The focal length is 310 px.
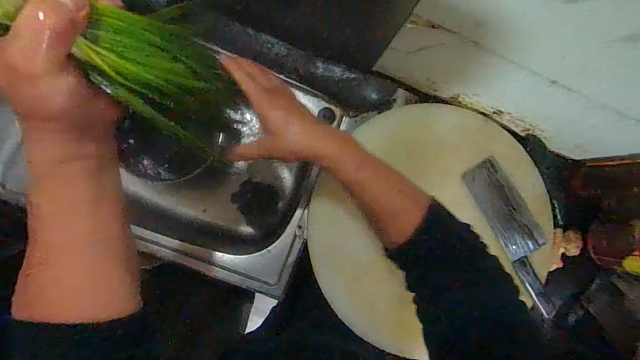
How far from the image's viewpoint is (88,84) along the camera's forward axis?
22.8 cm

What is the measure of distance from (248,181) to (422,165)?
1.430 ft

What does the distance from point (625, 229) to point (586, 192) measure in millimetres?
110

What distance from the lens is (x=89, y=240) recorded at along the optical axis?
0.26m

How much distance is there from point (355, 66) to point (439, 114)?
0.19m

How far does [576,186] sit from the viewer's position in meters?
0.63

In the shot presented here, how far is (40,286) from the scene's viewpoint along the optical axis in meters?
0.24

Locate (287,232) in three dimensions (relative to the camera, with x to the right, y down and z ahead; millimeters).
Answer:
(-69, 108, 636)

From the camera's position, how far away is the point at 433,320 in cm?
37.4

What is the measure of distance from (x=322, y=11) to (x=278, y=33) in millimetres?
98

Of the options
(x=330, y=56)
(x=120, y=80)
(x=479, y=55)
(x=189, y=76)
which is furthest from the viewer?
(x=330, y=56)

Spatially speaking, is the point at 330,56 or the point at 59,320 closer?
the point at 59,320

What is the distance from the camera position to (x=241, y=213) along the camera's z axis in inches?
31.48

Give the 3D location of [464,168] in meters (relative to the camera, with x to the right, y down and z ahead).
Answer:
(0.269, -0.020, 0.570)

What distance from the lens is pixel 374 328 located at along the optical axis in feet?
1.67

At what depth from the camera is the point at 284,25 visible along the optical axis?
1.961ft

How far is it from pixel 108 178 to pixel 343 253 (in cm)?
37.3

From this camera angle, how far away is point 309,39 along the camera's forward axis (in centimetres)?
60.4

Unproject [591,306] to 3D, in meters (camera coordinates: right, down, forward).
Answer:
(0.503, 0.233, 0.566)

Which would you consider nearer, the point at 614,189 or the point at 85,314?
the point at 85,314

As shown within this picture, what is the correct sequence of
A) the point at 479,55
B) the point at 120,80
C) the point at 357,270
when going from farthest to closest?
1. the point at 357,270
2. the point at 479,55
3. the point at 120,80

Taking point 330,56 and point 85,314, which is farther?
point 330,56

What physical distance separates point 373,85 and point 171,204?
53.3cm
